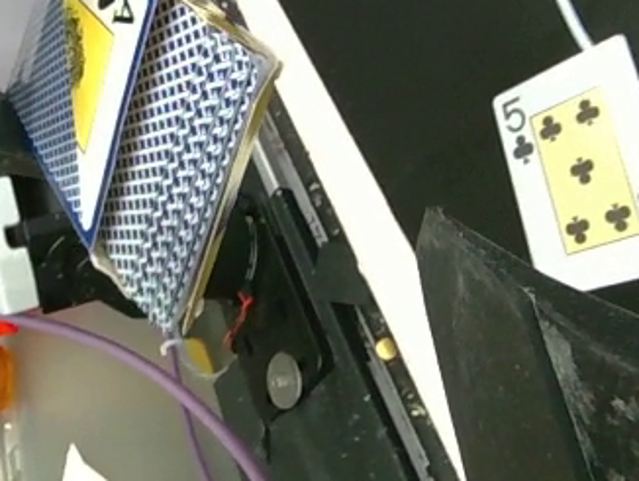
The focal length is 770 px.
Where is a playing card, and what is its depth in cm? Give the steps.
Pixel: (592, 185)
Edges: (553, 67), (622, 280)
Apparent size = √((622 − 553)² + (280 − 67)²) = 224 px
True size ≈ 8.6 cm
Depth = focal length × true size / apparent size = 770 × 8.6 / 224 = 29.6 cm
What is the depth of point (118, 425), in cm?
60.4
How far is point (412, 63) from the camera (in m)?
0.38
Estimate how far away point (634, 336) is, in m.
0.09
